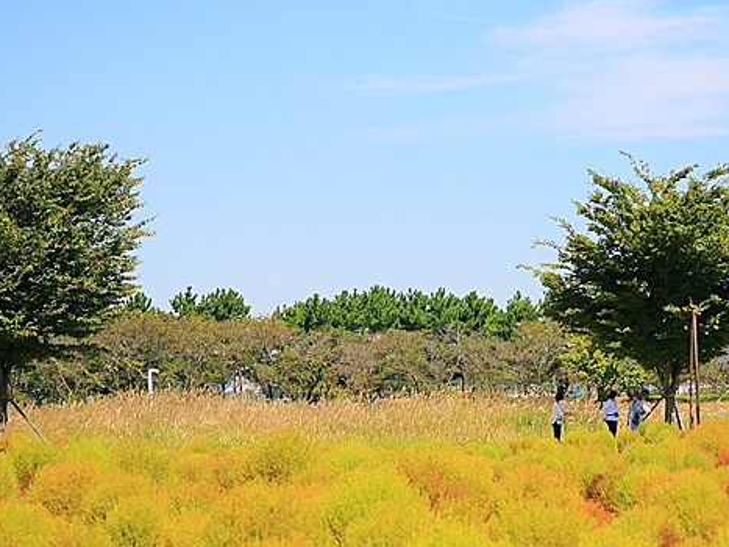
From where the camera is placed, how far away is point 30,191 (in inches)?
662

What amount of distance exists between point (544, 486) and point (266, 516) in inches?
126

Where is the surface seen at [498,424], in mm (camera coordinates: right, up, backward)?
(3278, -3681, -22501)

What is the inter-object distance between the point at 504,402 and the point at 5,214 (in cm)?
1543

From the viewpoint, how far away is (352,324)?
67700mm

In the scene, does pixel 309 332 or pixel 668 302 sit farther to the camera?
pixel 309 332

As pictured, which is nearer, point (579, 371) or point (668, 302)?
point (668, 302)

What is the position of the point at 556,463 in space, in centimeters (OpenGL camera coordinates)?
(238, -235, -1132)

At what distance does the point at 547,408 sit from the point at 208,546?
21592 millimetres

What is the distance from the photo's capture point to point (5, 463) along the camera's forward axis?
1198 centimetres

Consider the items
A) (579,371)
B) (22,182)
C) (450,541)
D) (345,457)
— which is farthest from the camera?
(579,371)

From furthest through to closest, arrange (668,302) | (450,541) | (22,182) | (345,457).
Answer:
(668,302)
(22,182)
(345,457)
(450,541)

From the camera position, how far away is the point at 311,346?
5476 cm

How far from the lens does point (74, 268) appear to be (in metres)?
17.0

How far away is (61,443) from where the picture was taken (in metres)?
15.3

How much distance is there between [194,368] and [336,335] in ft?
36.7

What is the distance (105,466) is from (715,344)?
50.6ft

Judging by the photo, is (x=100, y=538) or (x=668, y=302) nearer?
(x=100, y=538)

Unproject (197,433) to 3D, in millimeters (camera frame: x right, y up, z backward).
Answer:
(-3418, -3331, -19720)

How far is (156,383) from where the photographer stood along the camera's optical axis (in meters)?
48.6

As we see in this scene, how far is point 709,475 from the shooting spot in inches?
367

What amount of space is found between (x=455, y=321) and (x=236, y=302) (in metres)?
16.1

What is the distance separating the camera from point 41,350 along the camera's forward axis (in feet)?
57.4
